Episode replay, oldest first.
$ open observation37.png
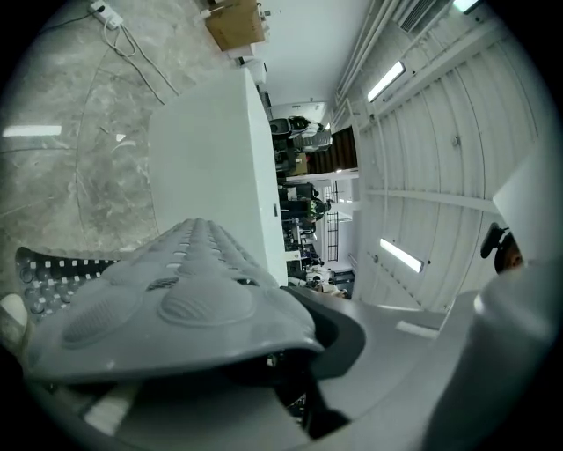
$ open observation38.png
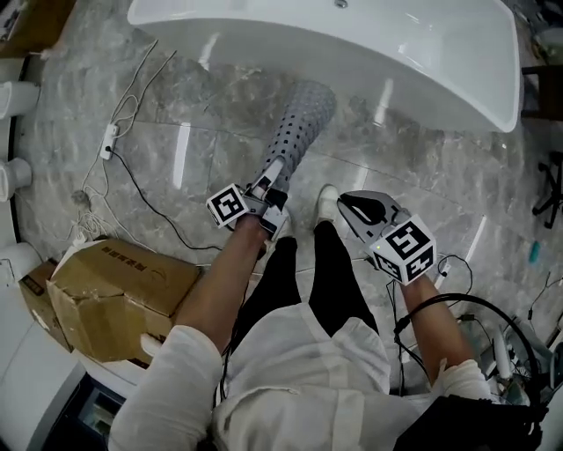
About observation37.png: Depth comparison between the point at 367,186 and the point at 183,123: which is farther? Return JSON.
{"result": "point at 367,186"}

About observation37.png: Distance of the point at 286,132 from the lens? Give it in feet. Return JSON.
{"result_ft": 7}

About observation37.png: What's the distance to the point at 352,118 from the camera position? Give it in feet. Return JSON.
{"result_ft": 9}

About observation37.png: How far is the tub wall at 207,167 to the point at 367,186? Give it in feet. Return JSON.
{"result_ft": 12}

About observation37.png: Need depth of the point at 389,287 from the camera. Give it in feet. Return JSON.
{"result_ft": 7}

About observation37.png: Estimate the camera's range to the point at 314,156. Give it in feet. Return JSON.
{"result_ft": 15}

